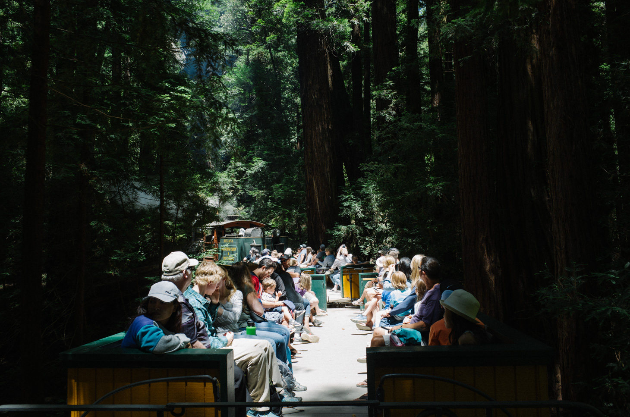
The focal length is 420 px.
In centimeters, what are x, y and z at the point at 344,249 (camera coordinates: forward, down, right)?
(1560, 154, 111)

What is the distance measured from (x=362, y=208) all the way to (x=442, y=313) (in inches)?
511

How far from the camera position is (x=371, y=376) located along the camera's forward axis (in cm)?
296

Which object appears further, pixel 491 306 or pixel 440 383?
pixel 491 306

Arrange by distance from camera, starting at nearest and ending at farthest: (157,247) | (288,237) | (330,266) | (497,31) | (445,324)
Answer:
(445,324)
(497,31)
(157,247)
(330,266)
(288,237)

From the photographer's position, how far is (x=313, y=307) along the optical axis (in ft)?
34.7

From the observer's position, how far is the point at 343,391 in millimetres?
5477

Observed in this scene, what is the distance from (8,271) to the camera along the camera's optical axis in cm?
887

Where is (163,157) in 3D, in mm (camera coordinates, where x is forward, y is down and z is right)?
(10680, -1316, -3889)

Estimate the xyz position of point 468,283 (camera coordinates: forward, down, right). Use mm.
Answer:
(7777, 1394, 2864)

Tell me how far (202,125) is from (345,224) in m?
10.7

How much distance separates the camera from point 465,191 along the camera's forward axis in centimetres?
794

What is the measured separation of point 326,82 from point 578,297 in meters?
15.2

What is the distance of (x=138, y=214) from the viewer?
11.4m

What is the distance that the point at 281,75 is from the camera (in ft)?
132

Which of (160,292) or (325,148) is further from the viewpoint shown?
(325,148)

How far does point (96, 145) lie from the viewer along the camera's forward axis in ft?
30.1

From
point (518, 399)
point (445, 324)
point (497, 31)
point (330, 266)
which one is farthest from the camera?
point (330, 266)

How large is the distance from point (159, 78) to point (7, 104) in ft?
17.9

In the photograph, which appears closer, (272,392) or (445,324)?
(445,324)

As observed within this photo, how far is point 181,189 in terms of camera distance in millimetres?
12297

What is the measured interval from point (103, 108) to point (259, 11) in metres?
16.9

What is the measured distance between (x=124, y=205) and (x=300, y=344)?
241 inches
